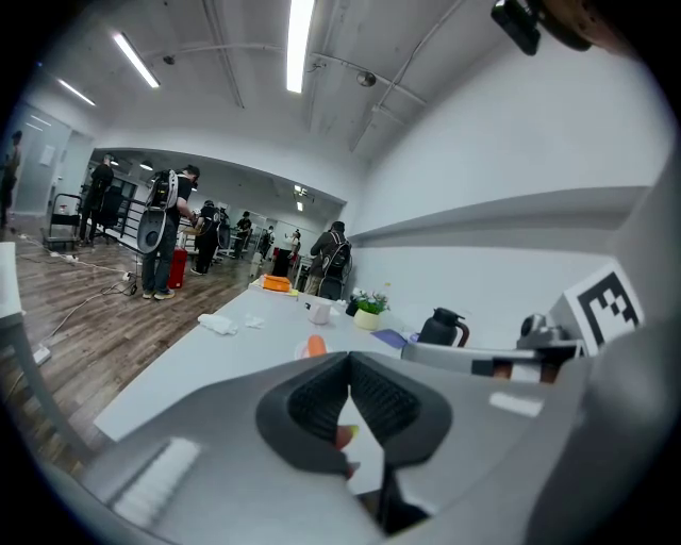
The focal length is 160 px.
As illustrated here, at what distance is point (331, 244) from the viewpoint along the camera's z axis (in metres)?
1.864

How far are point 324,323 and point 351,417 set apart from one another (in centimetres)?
41.1

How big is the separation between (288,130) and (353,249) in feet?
8.200

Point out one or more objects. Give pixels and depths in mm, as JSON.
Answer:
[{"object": "sausage", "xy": [316, 346], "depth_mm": 388}]

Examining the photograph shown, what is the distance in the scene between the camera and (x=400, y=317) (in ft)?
3.757

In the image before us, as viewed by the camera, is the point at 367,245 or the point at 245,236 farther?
the point at 245,236

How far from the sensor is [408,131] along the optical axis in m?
1.483

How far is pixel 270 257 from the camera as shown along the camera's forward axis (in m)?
4.151

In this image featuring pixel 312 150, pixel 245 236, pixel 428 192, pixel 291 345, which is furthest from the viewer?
pixel 245 236

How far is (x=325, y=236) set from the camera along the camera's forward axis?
1.911 meters

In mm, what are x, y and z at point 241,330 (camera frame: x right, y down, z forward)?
(-280, 159, 385)

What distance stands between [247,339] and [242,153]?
125.02 inches

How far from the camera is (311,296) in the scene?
972mm

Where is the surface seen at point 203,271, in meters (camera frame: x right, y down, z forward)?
(-2.479, -0.015, 2.347)

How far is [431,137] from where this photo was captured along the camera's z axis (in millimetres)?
1052

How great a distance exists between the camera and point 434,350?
0.092 meters

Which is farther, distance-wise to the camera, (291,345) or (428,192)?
(428,192)

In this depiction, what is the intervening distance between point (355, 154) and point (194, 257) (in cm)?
392.5
